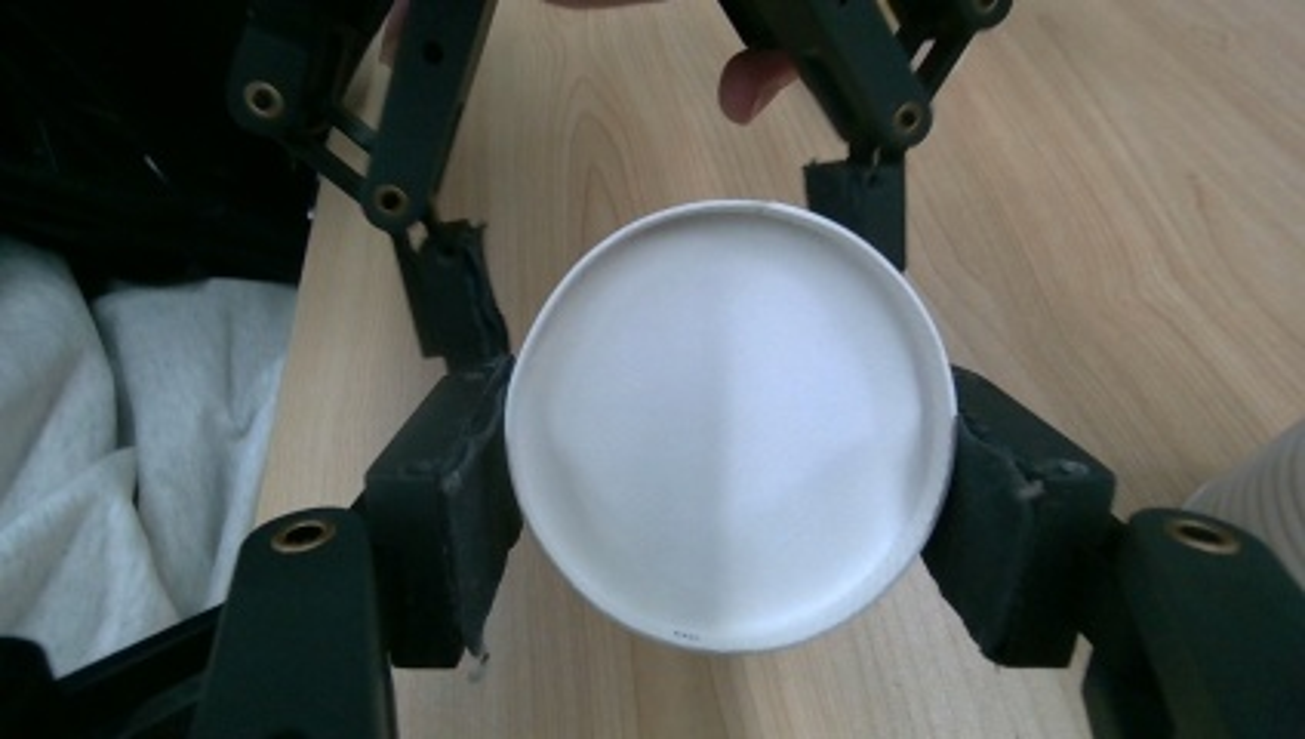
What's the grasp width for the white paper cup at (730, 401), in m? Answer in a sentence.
Measured across, the white paper cup at (730, 401) comes to 0.055 meters.

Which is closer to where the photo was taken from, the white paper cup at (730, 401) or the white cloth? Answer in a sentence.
Comparing the white paper cup at (730, 401) and the white cloth, the smaller distance from the camera belongs to the white paper cup.

